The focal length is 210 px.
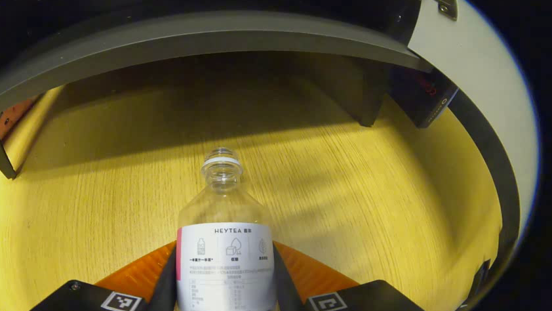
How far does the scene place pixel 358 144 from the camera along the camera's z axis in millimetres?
224

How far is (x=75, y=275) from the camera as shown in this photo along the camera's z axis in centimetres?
8.0

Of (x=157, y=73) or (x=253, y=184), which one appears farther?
(x=157, y=73)

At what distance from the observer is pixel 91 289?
44 mm

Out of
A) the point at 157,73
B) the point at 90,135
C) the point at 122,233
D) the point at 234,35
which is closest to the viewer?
the point at 234,35

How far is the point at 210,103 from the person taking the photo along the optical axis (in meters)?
0.217

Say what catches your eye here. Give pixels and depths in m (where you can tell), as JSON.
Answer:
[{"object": "dark box", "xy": [423, 95]}, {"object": "wooden table", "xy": [101, 204], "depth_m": 0.124}, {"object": "clear bottle", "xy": [226, 276]}]

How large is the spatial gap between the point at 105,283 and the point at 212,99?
0.219m

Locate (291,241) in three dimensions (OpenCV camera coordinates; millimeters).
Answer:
(15, 73, 147)

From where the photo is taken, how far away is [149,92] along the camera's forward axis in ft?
0.694

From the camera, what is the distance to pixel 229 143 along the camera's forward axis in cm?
18.9

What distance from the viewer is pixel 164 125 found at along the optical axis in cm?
18.6

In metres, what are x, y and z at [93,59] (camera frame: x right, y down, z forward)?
(-0.085, -0.057, 0.063)

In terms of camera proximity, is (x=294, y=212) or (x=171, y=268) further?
(x=294, y=212)

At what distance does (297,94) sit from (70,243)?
0.998 feet

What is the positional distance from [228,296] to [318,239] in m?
0.091

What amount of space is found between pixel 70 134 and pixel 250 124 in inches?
8.36

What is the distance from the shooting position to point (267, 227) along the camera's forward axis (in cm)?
12.1
